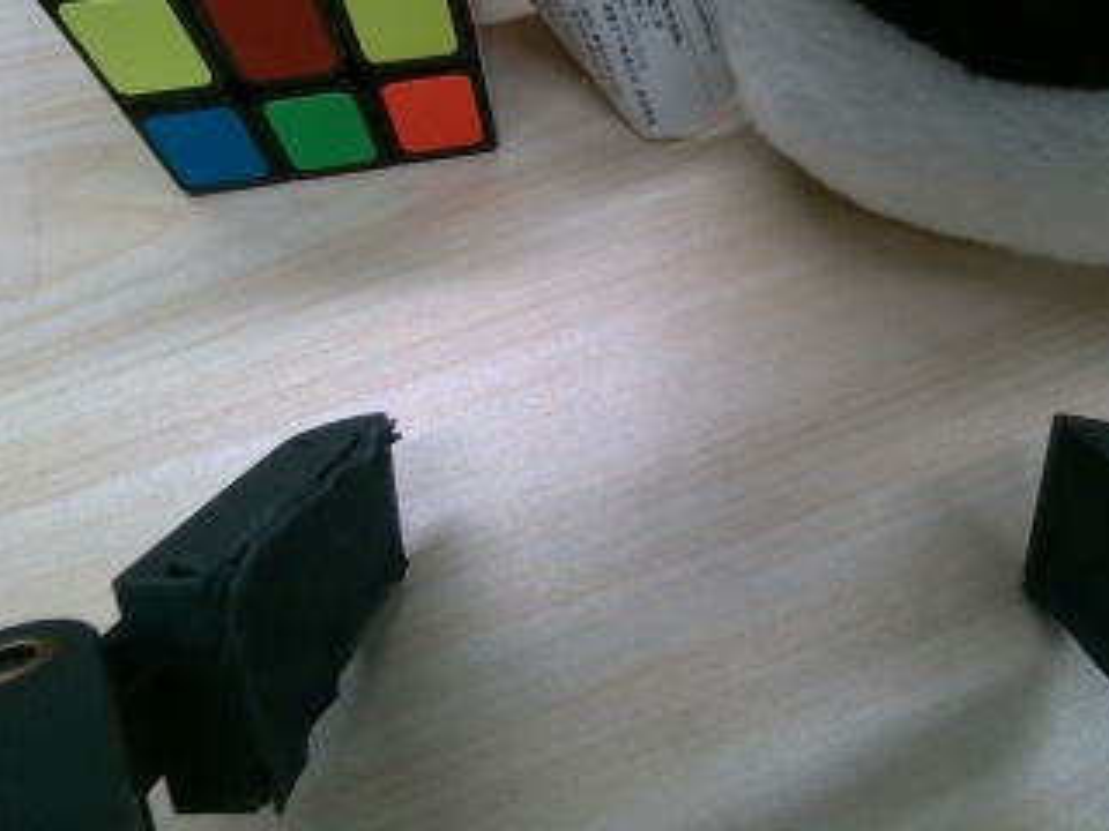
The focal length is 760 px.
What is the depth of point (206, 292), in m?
0.123
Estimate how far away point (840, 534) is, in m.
0.103
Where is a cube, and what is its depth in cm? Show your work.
Pixel: (275, 77)
Endpoints: (116, 96), (486, 96)
Span in pixels = 486 − 116 = 370 px
Real span ≈ 5.5 cm
Distance from the camera = focal length × real span / span in pixels = 760 × 5.5 / 370 = 11.3 cm
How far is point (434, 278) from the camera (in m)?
0.124
